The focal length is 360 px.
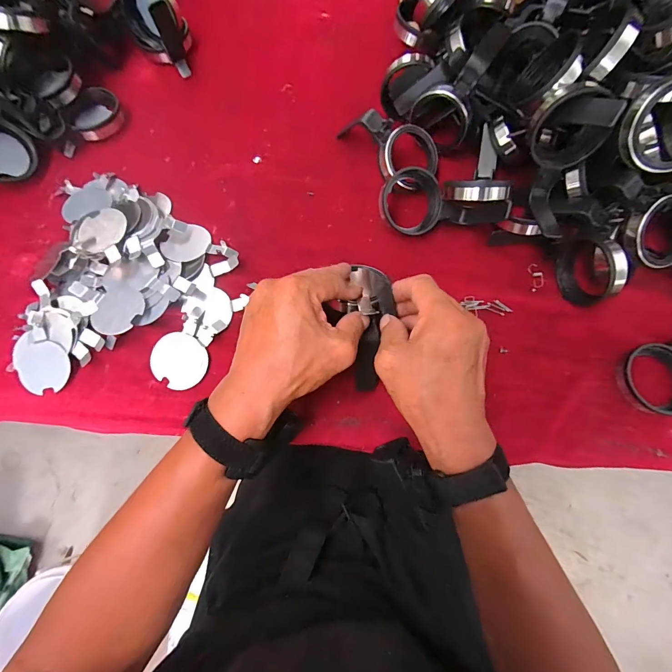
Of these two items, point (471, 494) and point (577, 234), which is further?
point (577, 234)

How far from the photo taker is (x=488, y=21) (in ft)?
1.459

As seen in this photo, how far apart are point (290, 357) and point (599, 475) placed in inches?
46.96

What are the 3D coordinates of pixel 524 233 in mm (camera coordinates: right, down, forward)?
(218, -118, 413)

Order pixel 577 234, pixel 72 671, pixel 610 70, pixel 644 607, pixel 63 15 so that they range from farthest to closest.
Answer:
pixel 644 607 > pixel 63 15 > pixel 577 234 > pixel 610 70 > pixel 72 671

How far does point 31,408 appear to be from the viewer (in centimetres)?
37.3

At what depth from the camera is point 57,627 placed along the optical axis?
0.787 feet

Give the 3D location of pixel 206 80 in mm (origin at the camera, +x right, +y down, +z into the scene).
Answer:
(-180, -355, 497)

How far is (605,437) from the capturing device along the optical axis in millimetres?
363

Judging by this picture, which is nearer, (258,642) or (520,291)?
(258,642)

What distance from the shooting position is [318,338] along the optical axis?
27.7 centimetres

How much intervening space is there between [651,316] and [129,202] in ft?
2.002

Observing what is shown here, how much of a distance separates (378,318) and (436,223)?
0.151 metres

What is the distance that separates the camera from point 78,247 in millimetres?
395

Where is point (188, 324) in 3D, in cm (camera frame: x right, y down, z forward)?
(-16.1, -1.3, 38.8)

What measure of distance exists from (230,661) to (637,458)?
443 mm

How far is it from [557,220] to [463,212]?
9.7 centimetres

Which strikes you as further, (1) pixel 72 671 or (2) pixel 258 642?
(2) pixel 258 642

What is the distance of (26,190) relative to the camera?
442mm

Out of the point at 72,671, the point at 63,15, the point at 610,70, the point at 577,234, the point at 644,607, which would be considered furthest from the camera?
the point at 644,607

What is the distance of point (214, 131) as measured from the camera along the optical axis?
47.1cm

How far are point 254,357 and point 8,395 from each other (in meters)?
0.294

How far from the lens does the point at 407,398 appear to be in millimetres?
270
